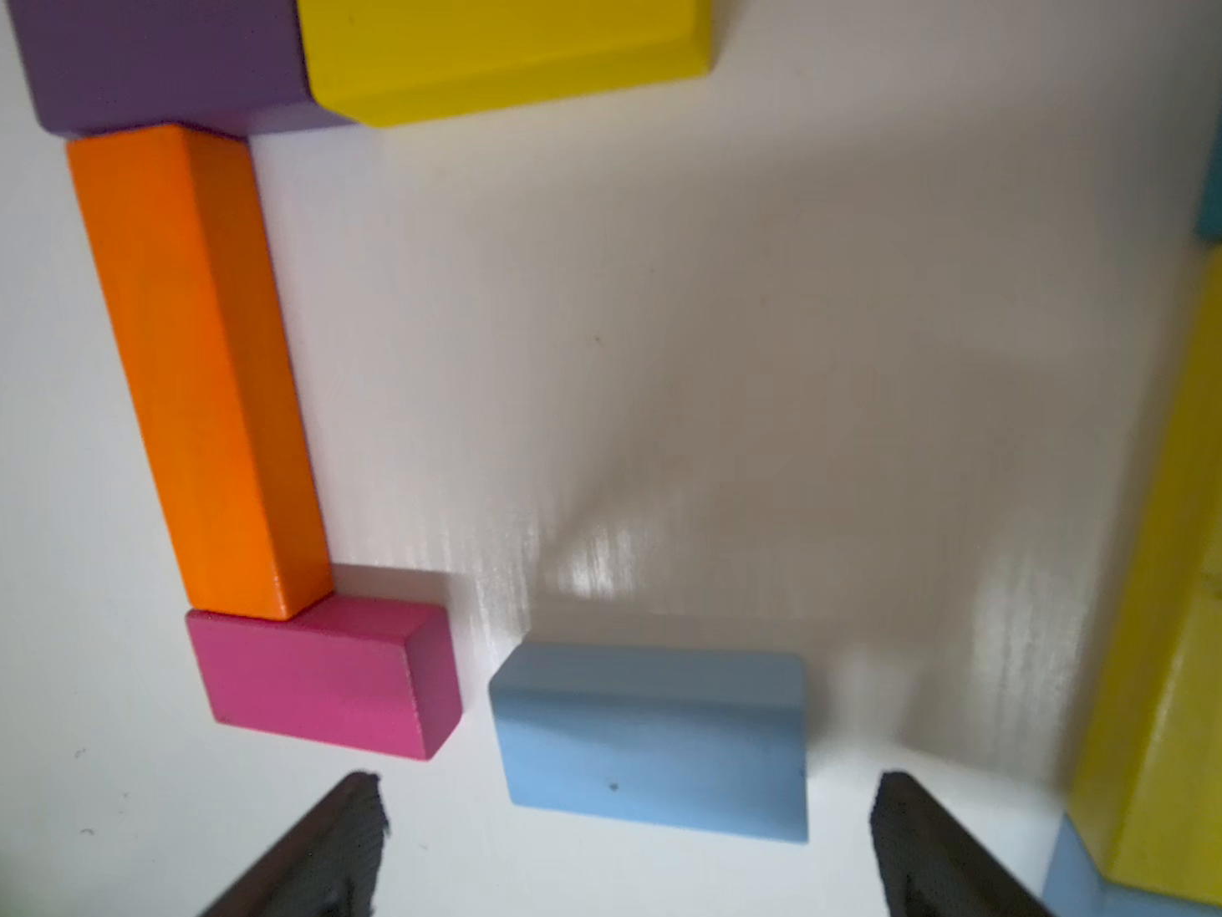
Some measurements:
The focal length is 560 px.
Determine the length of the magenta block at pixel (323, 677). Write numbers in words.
sixty-three millimetres
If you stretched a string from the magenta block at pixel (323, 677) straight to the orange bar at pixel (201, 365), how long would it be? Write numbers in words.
sixty-five millimetres
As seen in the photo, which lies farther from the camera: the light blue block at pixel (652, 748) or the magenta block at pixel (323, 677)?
the magenta block
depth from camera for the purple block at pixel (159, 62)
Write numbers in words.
ninety-six millimetres
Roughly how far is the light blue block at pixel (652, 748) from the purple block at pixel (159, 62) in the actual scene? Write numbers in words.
one hundred forty-one millimetres
